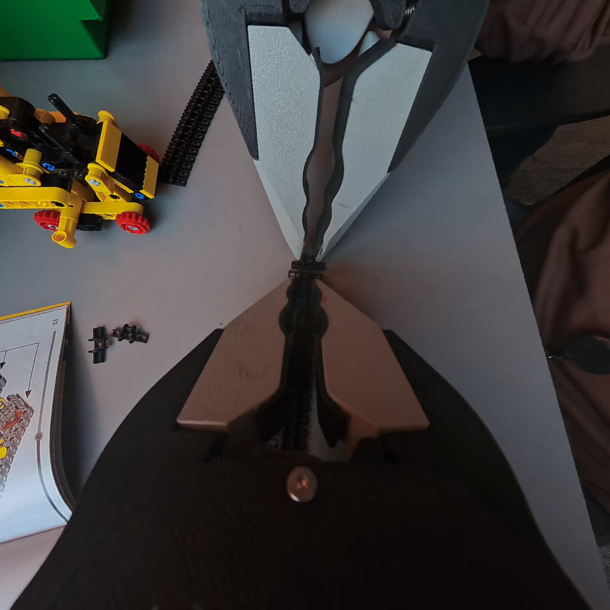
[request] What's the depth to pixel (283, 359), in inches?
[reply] approx. 3.3 in
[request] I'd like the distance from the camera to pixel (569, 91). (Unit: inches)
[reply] approx. 10.0 in
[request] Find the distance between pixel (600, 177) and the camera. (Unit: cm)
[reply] approx. 23.8 cm
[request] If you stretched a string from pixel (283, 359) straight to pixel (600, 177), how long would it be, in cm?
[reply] approx. 35.0 cm
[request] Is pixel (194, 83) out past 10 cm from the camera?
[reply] yes
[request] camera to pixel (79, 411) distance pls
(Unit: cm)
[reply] approx. 14.4 cm
